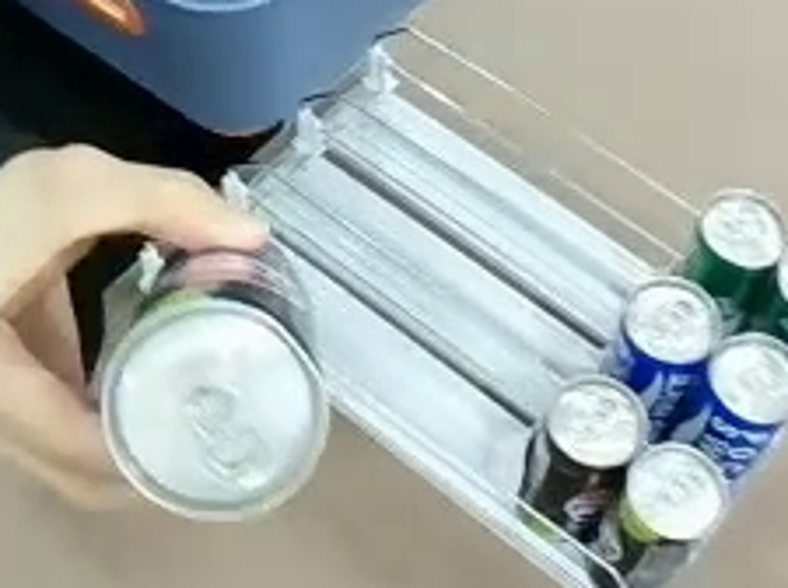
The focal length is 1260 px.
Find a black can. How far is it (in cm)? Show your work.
Pixel: (586, 435)
Opposite edges: (536, 430), (621, 473)
Span in the image = √((621 − 536)² + (473 − 430)²) = 95 px
Real span ≈ 4.9 cm
Depth = focal length × real span / span in the image = 1260 × 4.9 / 95 = 65.0 cm
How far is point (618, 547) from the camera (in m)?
0.636
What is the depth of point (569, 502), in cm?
65.6
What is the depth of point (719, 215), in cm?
66.4
